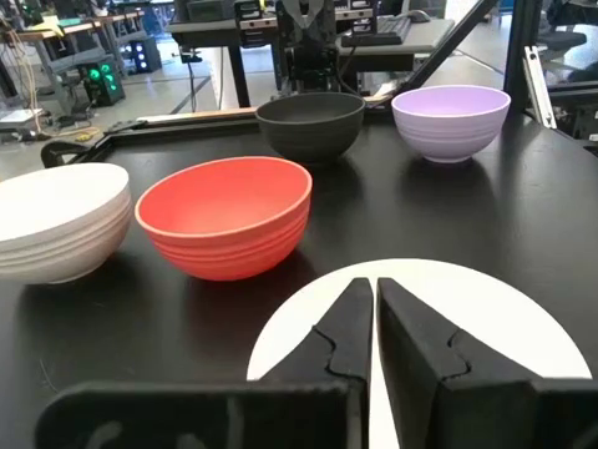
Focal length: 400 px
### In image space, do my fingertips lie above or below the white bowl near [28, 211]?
Below.

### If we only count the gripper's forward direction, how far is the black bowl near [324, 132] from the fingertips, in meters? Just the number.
0.420

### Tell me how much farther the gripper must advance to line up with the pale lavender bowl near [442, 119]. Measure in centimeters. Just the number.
39.2

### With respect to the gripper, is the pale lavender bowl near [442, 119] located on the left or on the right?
right

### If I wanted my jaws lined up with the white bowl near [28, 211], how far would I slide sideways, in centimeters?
left by 32.4

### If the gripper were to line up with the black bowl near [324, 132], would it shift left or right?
left

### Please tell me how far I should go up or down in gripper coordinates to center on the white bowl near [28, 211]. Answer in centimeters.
down by 6.6

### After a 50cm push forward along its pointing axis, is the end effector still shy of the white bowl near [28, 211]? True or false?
False.

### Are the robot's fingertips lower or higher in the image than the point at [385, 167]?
Lower.

